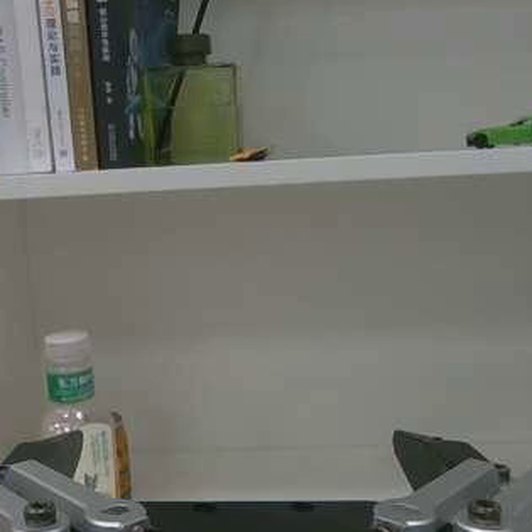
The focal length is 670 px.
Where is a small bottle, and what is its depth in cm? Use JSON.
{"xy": [193, 125], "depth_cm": 62.1}
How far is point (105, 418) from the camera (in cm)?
60.0
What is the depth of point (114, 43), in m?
0.553
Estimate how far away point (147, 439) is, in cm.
81.6
